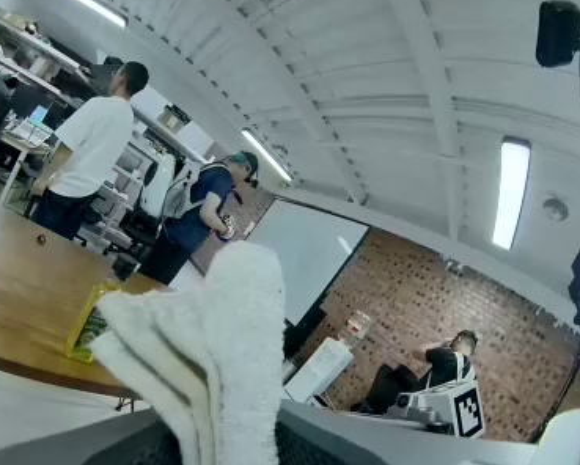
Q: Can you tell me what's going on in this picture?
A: A folded white cloth is held up close to the camera in a workshop-like room with a wooden table, a whiteboard, a brick wall and three people in the background.
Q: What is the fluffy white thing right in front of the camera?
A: A folded cloth
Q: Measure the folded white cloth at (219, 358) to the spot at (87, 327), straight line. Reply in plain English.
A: About 352 mm.
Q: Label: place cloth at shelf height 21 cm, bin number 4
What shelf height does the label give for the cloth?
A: The label gives a shelf height of 21 cm.
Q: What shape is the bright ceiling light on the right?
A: A long rectangle
